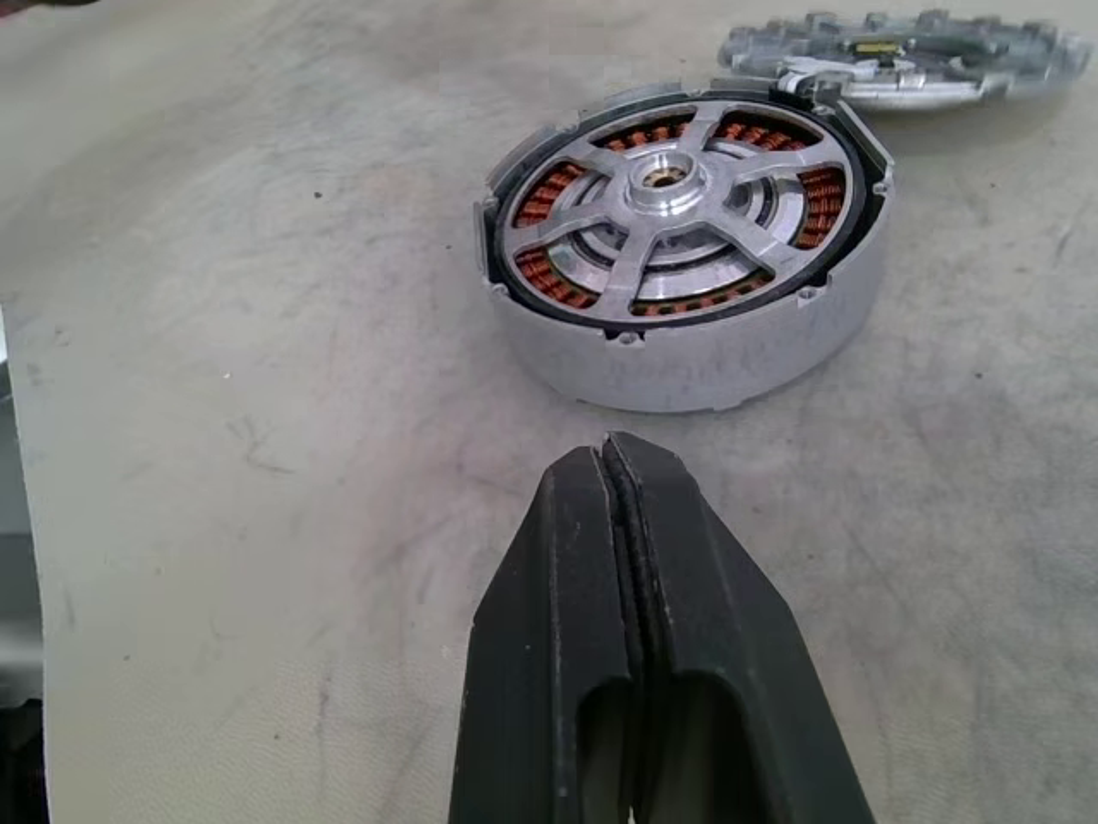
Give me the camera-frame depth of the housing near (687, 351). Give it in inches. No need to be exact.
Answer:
Looks like 5 inches.
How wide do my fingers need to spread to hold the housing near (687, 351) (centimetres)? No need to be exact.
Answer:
9 centimetres or so.
